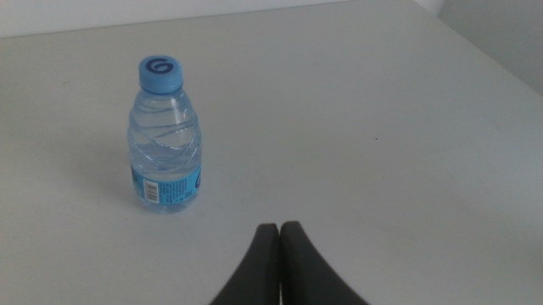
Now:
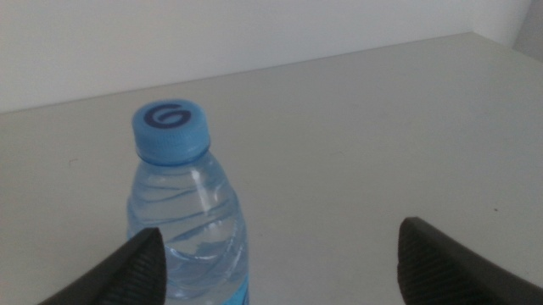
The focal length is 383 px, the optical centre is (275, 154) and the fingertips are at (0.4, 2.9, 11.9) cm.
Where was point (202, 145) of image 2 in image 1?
[178, 85]
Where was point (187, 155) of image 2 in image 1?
[169, 89]
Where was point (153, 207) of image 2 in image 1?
[147, 117]
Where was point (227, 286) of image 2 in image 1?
[188, 166]
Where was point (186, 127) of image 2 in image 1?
[170, 74]
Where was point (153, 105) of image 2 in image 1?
[151, 58]
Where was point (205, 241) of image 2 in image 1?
[176, 139]
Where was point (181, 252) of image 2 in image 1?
[162, 143]
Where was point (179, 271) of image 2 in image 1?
[160, 154]
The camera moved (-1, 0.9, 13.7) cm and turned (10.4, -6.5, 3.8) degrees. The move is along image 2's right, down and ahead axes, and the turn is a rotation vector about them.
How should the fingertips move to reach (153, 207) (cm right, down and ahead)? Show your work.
In image 1: (147, 117)
Lens distortion: small
Corrected for the turn = (147, 117) rotated by (-10.4, 6.5, -3.8) degrees = (194, 194)
Shift in x = 194 - 153 = 41 px
Pixels from centre = 194 - 275 = -81 px
Depth = (focal length × move right - pixels from centre × move ahead) / shift = (383 × (-1) - (-81) × 13.7) / 41 = (-383 - (-1109.7)) / 41 = 726.7 / 41 = 17.7 cm
Right of the camera = (x - centre x) × depth / focal length = (153 - 275) × 17.7 / 383 = -5.6 cm
Down from the camera = (y - centre y) × depth / focal length = (207 - 154) × 17.7 / 383 = 2.4 cm
From the fingertips = (right, down, depth) - fingertips = (-5.6, 2.4, 17.7) - (0.4, 2.9, 11.9) = (-6.0, -0.5, 5.8) cm
Would closing now pinch that exact spot? no
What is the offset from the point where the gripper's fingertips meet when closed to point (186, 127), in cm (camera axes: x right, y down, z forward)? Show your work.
In image 1: (170, 74)
Lens distortion: small
Corrected for the turn = (170, 74) rotated by (-10.4, 6.5, -3.8) degrees = (215, 151)
Shift in x = 215 - 186 = 29 px
Pixels from centre = 215 - 275 = -60 px
Depth = (focal length × move right - pixels from centre × move ahead) / shift = (383 × (-1) - (-60) × 13.7) / 29 = (-383 - (-822)) / 29 = 439 / 29 = 15.1 cm
Right of the camera = (x - centre x) × depth / focal length = (186 - 275) × 15.1 / 383 = -3.5 cm
Down from the camera = (y - centre y) × depth / focal length = (127 - 154) × 15.1 / 383 = -1.1 cm
From the fingertips = (right, down, depth) - fingertips = (-3.5, -1.1, 15.1) - (0.4, 2.9, 11.9) = (-3.9, -4.0, 3.2) cm
Would closing now pinch that exact spot? no
